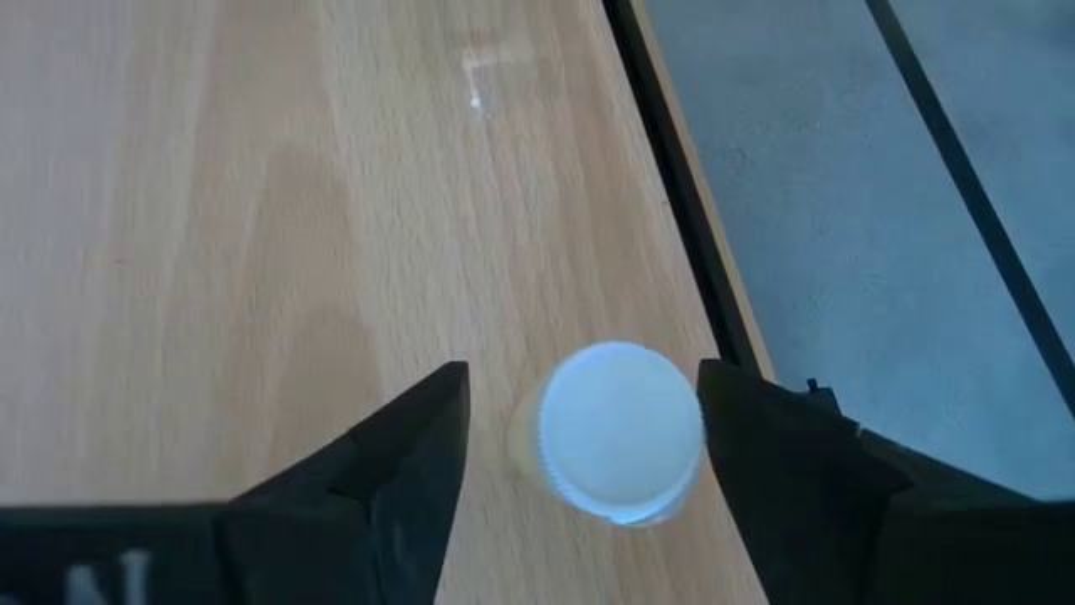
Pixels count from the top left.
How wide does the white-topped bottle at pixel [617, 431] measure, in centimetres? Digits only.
3
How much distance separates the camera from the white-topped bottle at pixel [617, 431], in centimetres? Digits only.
8
